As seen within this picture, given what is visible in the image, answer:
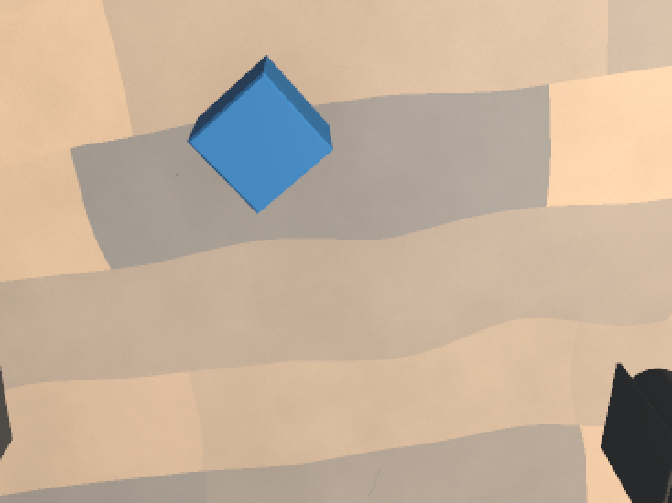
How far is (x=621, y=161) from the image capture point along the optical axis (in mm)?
257

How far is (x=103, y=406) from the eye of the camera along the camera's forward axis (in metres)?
0.285

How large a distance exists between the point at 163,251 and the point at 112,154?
0.037m

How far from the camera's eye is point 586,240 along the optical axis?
26.8 cm

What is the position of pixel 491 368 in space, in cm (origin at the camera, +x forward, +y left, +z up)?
(28.7, -5.7, -4.3)

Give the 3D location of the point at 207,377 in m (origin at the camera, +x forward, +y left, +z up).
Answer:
(0.282, 0.047, -0.047)

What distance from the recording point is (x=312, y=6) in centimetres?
23.1

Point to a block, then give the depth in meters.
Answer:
(260, 136), 0.216 meters

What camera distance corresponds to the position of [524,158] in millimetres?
254

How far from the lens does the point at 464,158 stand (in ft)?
0.831

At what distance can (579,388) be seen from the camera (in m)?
0.292

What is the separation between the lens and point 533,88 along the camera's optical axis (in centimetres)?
24.5

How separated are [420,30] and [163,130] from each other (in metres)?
0.086
